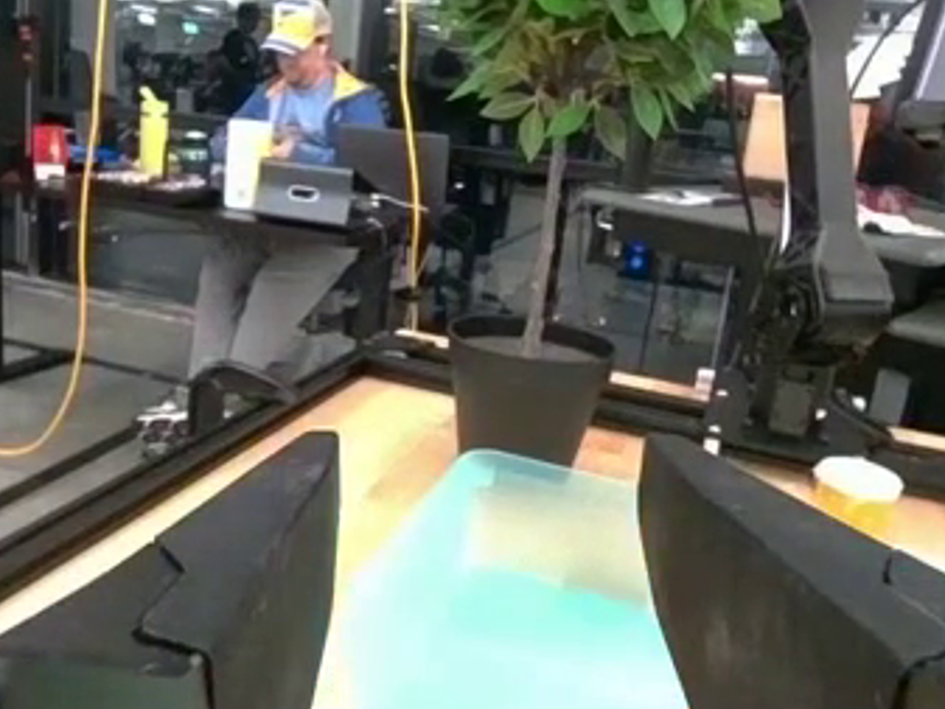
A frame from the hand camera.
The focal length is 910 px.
need to line up on the teal tray at pixel column 517, row 623, how much each way
Measure in centimetres. Return JSON. Use signs: + is left and up.
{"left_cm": -4.3, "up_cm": -24.4}
Please estimate how far the teal tray at pixel column 517, row 623 lies ahead of the gripper tips along its pointing axis. Measure in centimetres. Return JSON.
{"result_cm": 28.2}
